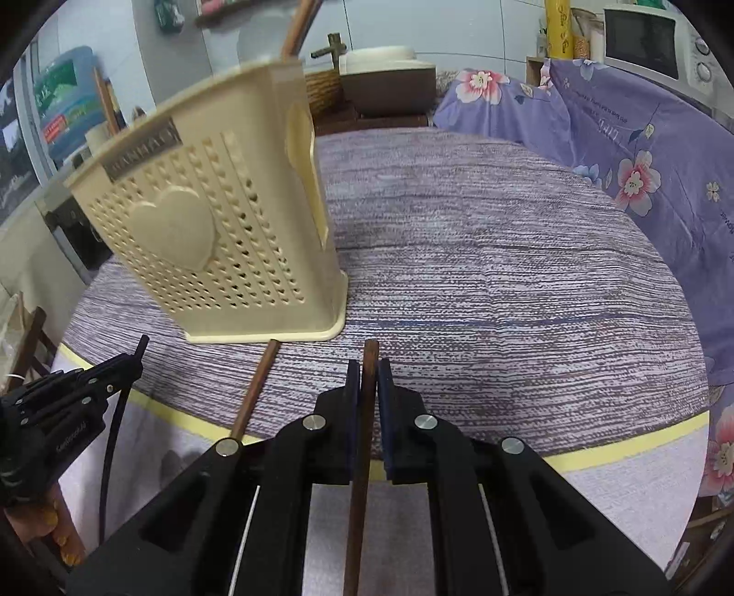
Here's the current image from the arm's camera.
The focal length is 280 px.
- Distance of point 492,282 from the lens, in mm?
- ~187 mm
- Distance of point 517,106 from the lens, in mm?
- ~485 mm
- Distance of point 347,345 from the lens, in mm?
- ~172 mm
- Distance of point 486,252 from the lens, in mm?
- ~206 mm
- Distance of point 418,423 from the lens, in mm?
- ~76 mm
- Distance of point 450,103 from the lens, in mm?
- ~544 mm
